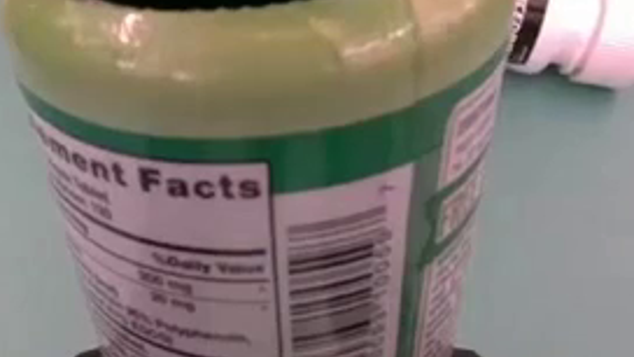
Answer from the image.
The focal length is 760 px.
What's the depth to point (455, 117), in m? About 0.068 metres.
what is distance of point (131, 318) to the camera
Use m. About 0.076 metres.
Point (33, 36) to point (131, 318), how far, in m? About 0.031 metres.
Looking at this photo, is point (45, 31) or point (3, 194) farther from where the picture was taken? Point (3, 194).
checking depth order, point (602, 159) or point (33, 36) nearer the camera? Point (33, 36).
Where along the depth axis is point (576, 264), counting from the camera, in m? About 0.223 metres.
